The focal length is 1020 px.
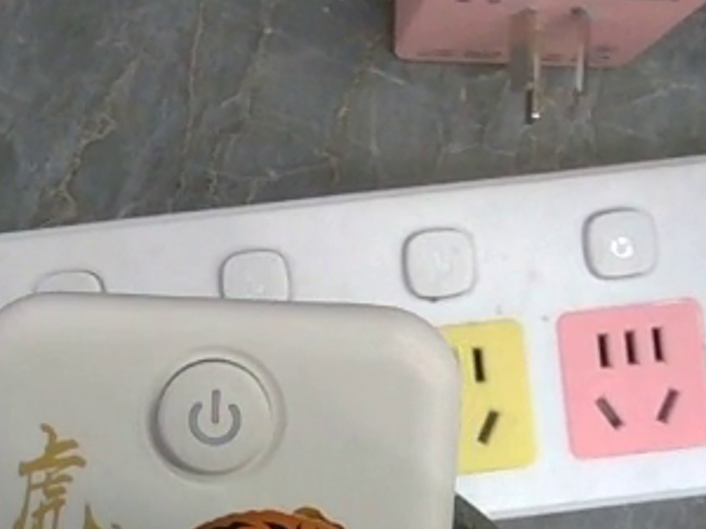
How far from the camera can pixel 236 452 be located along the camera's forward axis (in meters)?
0.110

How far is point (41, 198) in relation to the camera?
10.08 inches

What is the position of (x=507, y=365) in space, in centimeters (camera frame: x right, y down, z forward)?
(3.4, 2.3, 23.6)

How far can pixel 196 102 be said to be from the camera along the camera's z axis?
0.867 feet

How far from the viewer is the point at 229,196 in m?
0.263

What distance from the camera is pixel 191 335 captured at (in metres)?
0.112

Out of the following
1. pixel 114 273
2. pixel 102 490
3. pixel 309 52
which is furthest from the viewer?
pixel 309 52

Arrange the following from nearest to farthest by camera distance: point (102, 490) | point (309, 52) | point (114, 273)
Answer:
point (102, 490), point (114, 273), point (309, 52)

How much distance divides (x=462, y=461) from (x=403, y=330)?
0.123 m

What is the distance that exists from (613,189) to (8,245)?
138 millimetres

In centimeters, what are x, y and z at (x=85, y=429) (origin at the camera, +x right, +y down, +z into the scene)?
(-3.0, 1.8, 10.9)

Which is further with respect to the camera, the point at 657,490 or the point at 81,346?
the point at 657,490

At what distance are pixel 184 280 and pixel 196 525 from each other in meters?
0.124

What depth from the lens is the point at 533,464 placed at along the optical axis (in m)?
0.235

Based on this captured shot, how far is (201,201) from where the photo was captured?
0.262m

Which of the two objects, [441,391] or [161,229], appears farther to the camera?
[161,229]

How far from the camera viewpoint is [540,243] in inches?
9.47

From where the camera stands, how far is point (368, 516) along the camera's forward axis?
112mm

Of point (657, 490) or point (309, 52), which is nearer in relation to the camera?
point (657, 490)

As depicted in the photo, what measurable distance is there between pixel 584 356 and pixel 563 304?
0.013 m

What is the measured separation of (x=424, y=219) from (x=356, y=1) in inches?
2.72

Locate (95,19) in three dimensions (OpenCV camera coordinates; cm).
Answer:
(-6.6, -6.2, 26.3)

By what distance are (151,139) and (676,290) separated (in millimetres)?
132
